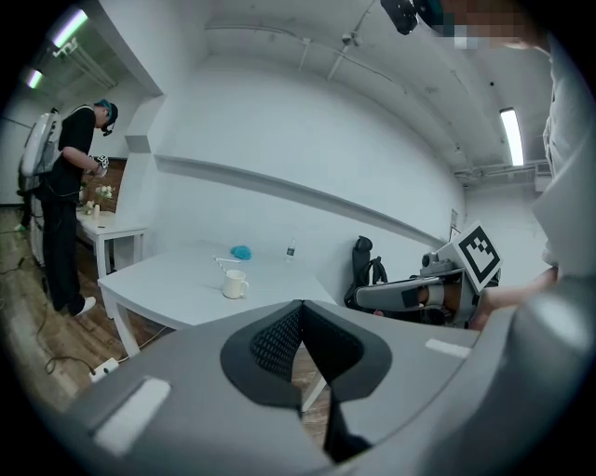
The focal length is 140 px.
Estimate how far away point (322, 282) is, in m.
1.625
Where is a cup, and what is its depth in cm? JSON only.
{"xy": [235, 284], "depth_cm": 49.6}
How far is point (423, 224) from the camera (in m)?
1.776
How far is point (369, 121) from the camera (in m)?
1.382
